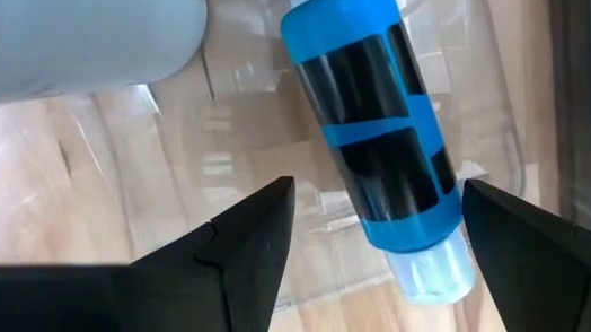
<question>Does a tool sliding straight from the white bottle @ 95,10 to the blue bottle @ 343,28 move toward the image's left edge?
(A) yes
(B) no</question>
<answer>B</answer>
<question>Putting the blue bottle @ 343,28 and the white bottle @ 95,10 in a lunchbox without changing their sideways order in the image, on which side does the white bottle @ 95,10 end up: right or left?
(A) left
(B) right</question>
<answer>A</answer>
